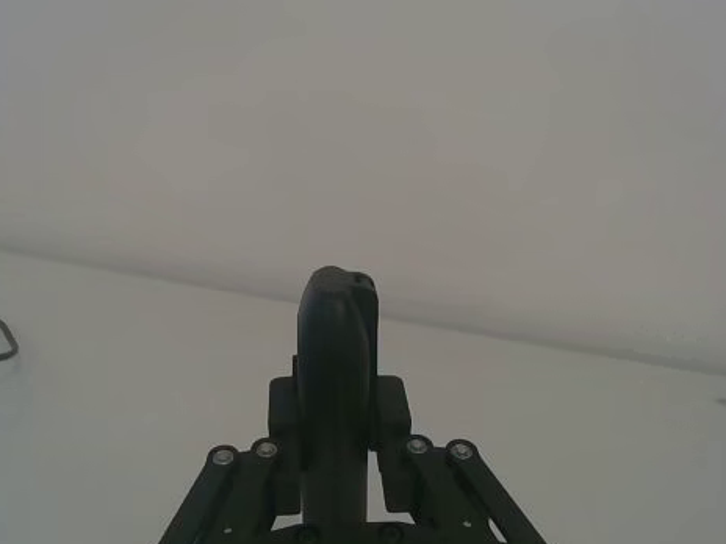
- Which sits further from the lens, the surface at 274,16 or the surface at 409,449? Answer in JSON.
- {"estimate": "surface at 274,16"}
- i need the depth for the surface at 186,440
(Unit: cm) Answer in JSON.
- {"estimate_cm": 37.1}
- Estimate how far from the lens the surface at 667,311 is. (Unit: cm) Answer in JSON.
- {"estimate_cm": 51.0}
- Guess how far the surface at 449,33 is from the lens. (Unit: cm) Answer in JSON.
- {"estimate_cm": 45.5}
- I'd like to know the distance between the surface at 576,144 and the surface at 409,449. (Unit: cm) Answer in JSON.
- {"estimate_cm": 37.8}
